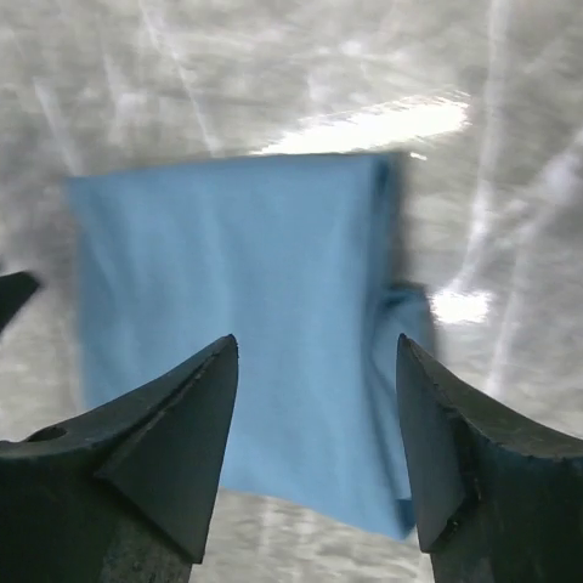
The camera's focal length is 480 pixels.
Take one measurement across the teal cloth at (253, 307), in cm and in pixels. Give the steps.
True size ≈ 18.5 cm
Edge pixels: (242, 159), (267, 495)
Size in the image = √((267 - 242)² + (495 - 159)²) = 337 px
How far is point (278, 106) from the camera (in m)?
0.217
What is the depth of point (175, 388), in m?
0.100
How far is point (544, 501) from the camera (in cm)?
4.9
